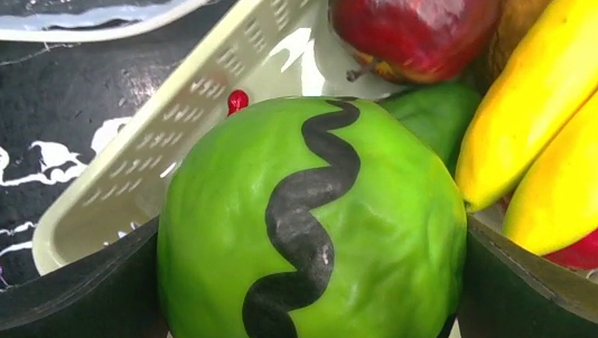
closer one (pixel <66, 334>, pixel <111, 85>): pixel <66, 334>
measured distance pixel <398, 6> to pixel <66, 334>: 0.15 m
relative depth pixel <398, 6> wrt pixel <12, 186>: -0.08 m
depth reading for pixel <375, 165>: 0.10 m
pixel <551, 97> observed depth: 0.17 m
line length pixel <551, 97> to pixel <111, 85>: 0.21 m
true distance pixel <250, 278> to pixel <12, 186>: 0.21 m
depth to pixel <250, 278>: 0.10 m
